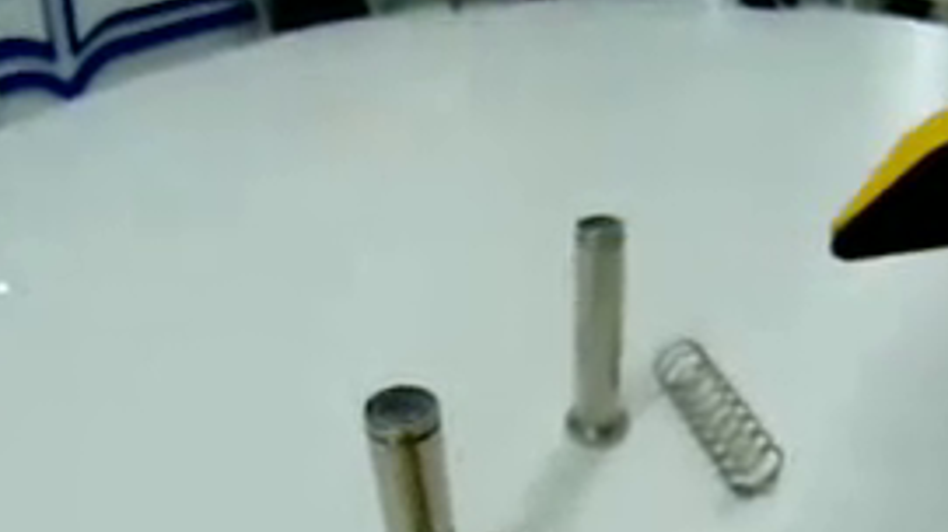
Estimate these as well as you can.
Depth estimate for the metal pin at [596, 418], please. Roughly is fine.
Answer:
From where the picture was taken, the metal pin at [596, 418] is about 19 centimetres away.
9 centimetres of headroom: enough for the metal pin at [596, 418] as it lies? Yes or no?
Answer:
yes
